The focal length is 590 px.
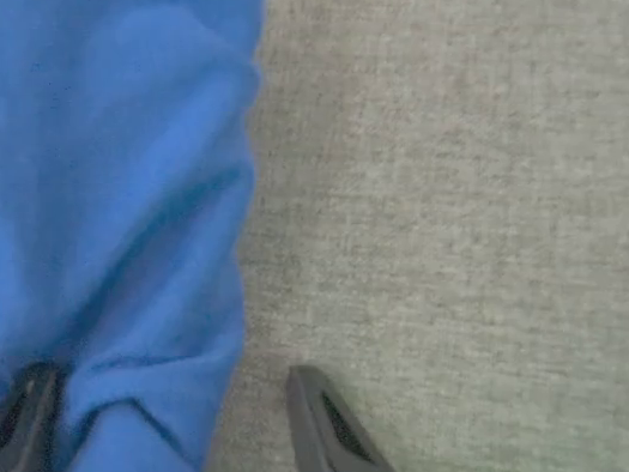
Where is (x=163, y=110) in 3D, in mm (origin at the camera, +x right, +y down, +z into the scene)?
(-22, -18, 85)

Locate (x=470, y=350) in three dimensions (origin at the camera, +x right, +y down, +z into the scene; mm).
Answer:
(25, 19, 102)

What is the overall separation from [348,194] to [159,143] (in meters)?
0.041

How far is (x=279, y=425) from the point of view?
0.097 meters

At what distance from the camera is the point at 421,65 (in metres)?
0.126

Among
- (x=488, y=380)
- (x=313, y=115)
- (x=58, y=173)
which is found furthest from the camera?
(x=313, y=115)

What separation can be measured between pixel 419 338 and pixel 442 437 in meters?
0.016

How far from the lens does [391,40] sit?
129 millimetres

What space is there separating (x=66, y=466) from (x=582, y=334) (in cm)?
8.3

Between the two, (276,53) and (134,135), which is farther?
(276,53)

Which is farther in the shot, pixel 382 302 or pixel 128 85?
pixel 382 302

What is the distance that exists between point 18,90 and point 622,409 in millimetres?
99

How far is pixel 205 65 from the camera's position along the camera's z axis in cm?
8.7

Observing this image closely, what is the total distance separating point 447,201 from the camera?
113 millimetres

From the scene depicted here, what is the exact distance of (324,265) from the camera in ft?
0.355

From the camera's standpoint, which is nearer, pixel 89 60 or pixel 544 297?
pixel 89 60

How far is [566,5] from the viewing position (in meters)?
0.132

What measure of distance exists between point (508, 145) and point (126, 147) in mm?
69

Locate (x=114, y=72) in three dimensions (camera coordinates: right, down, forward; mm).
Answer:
(-28, -23, 82)

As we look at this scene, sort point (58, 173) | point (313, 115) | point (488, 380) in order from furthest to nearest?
1. point (313, 115)
2. point (488, 380)
3. point (58, 173)

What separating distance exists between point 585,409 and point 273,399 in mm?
47

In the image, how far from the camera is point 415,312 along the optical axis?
0.105 m

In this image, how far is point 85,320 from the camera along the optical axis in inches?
3.44
